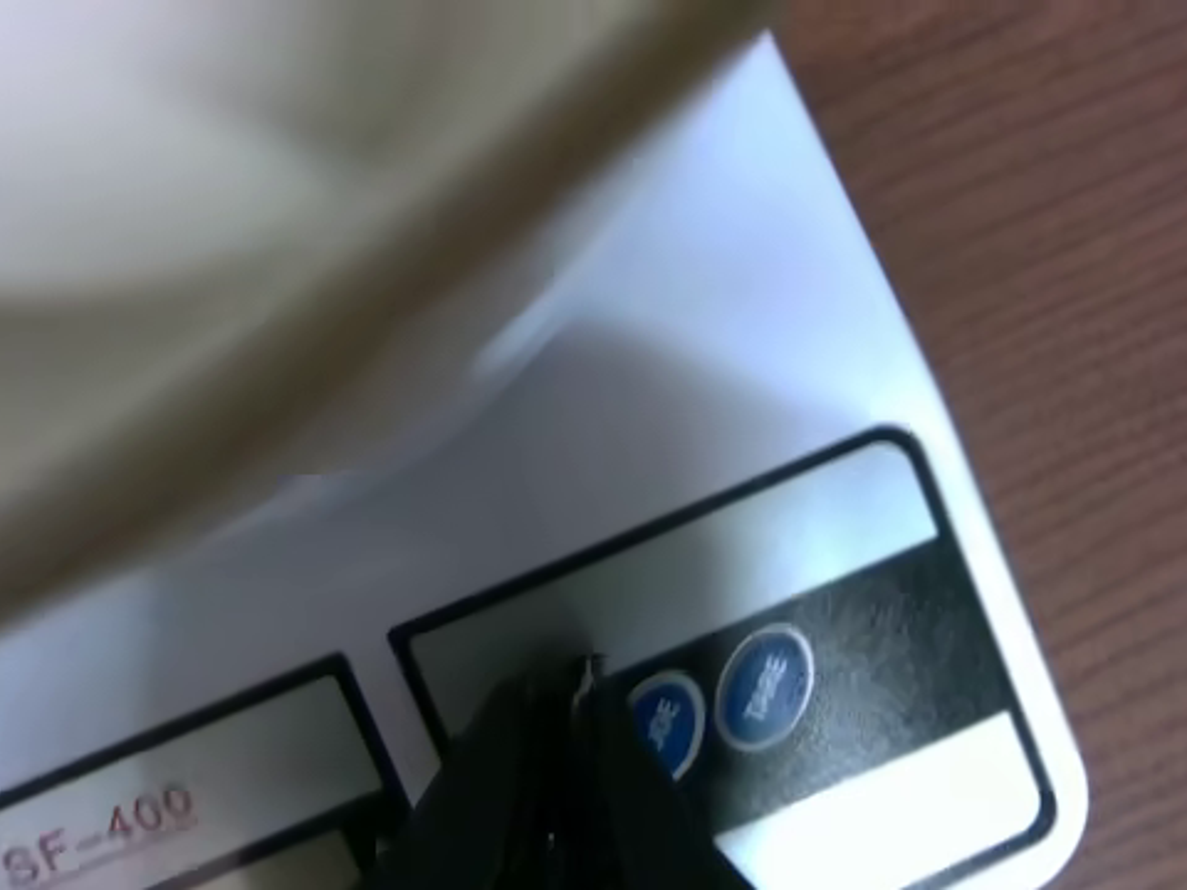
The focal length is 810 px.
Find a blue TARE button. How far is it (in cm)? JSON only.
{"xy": [765, 681], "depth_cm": 9.6}
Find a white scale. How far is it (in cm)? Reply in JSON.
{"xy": [184, 737], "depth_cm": 9.2}
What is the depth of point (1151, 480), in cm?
11.7
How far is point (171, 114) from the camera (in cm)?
11.6
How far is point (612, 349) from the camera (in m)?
0.096
